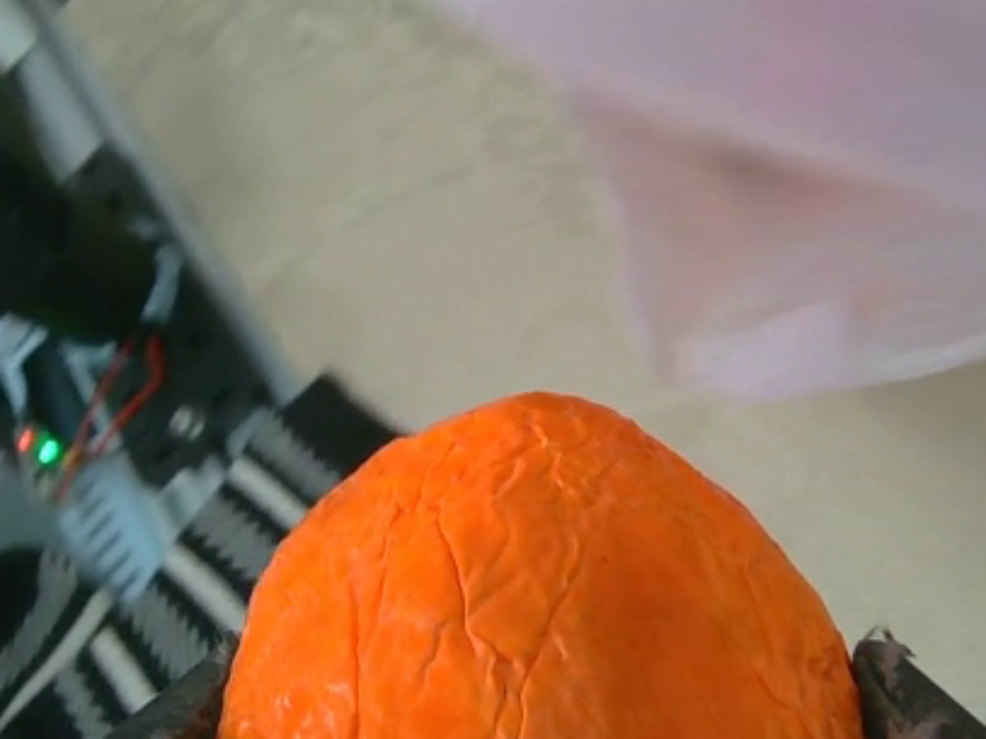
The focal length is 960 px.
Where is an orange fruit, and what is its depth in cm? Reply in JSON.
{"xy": [543, 706], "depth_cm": 6.7}
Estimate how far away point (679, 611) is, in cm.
7.7
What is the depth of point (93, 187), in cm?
49.5
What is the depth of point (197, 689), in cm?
8.0
